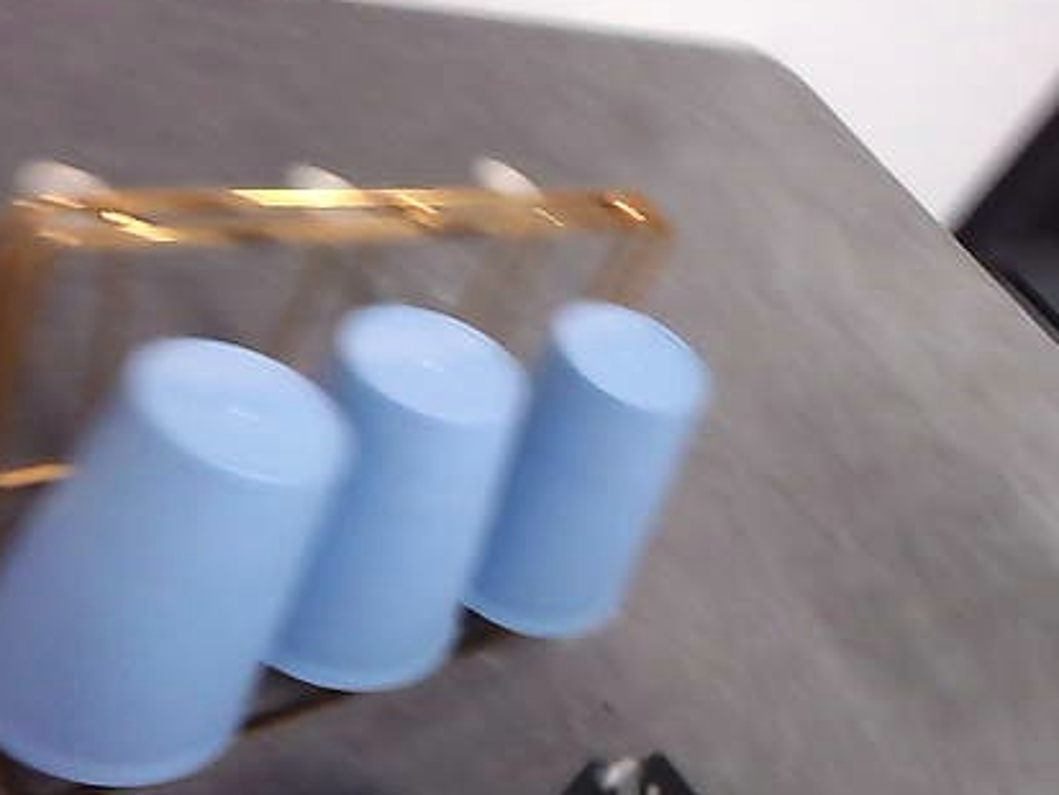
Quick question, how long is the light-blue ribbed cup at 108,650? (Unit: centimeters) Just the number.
12.7
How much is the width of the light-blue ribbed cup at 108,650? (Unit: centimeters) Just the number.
7.0
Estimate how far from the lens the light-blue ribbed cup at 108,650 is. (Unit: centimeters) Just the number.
30.5
